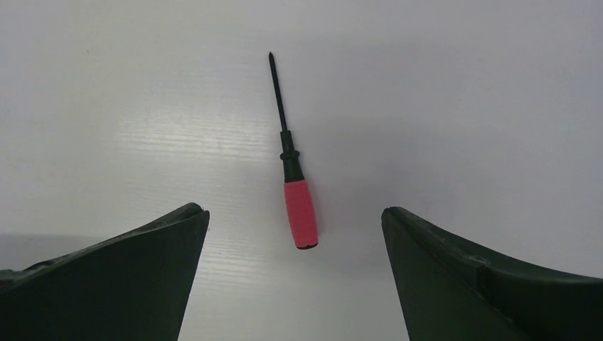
how far left-right is the screwdriver at 298,198 relative to the hand
Tell me briefly.
2 mm right, more or less.

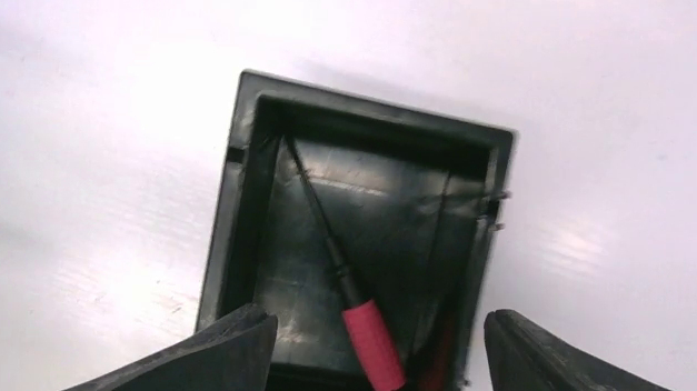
how far left-right is the screwdriver at 371,341 relative to the hand
Tell me briefly.
5 mm left, more or less.

